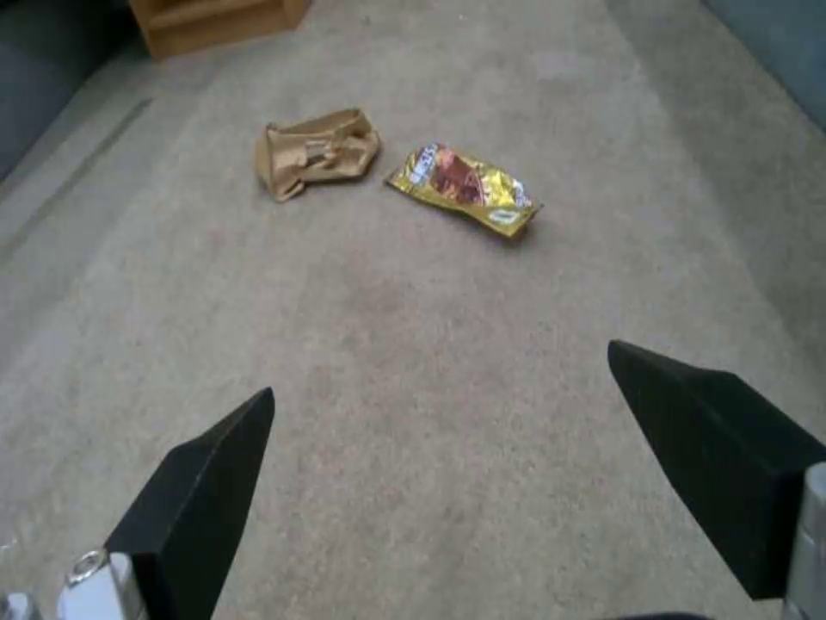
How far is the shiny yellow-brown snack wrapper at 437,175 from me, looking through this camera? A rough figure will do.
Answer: About 51 centimeters
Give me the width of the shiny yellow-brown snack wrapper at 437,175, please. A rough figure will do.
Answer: About 6 centimeters
